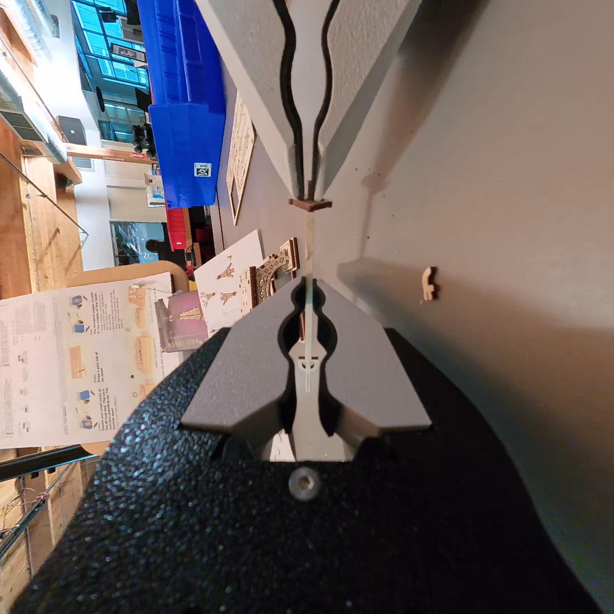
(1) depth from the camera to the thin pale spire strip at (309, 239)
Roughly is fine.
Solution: 12 centimetres.
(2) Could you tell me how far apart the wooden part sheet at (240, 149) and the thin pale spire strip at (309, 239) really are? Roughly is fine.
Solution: 27 centimetres.
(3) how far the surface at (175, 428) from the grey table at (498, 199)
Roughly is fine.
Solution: 11 centimetres.
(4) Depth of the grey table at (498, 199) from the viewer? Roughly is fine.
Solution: 7 centimetres.
